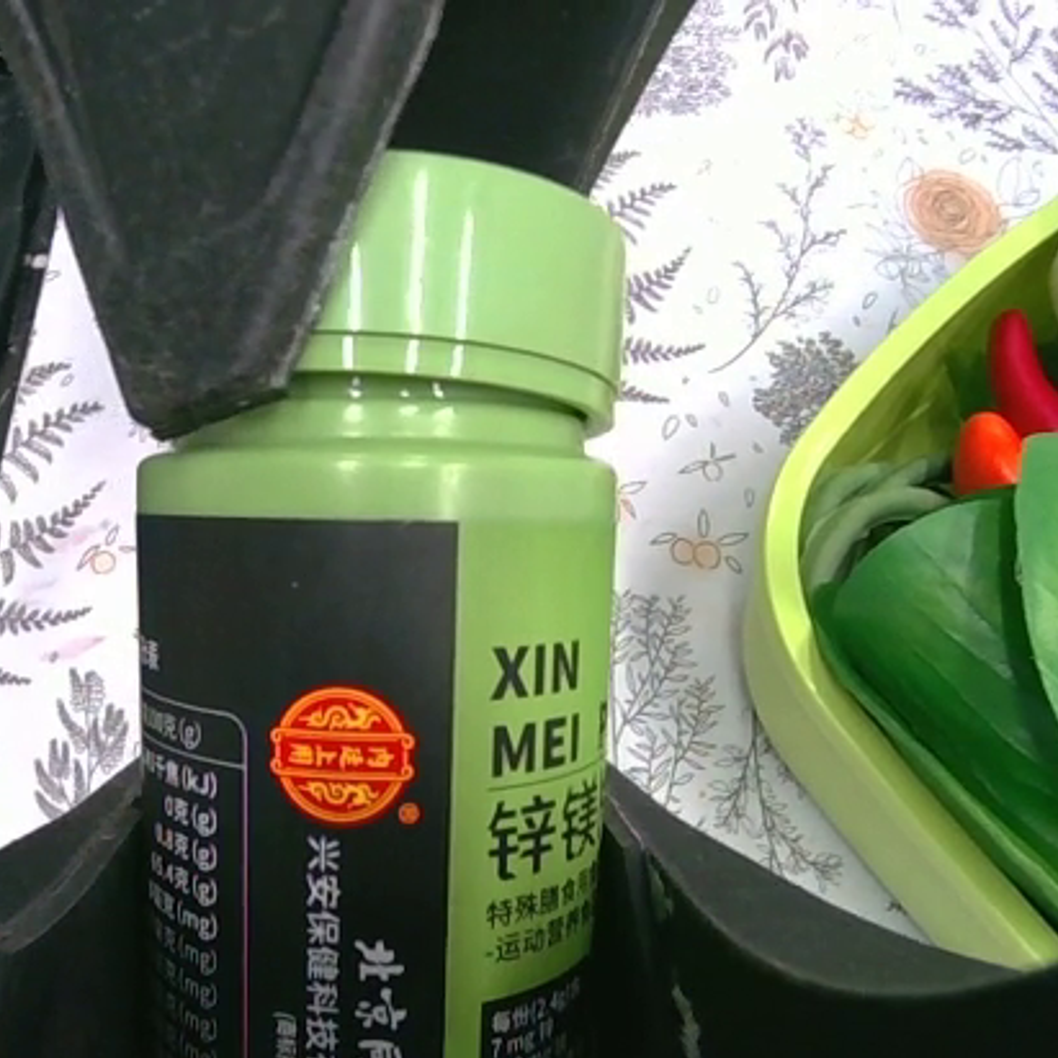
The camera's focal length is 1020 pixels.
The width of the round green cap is 1.7 cm.
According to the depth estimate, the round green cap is 8.1 cm from the camera.
